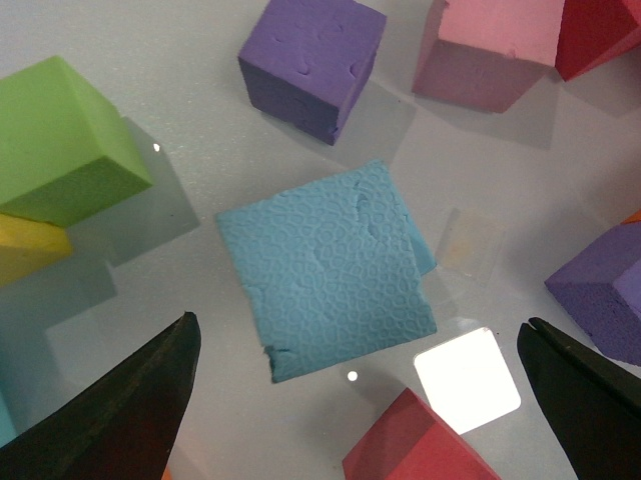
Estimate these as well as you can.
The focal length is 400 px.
(1) Looking through the gripper camera, what's the vertical distance between the gripper's aim line and the green cube at pixel [70, 157]? In mm, please.
Solution: 11 mm up
(2) Moving forward 70 mm along where it's aimed, does the hand stay short of the green cube at pixel [70, 157]? (Y/N)
Solution: Y
(3) The gripper must shift which way to line up with the green cube at pixel [70, 157], left or right?
Solution: Left
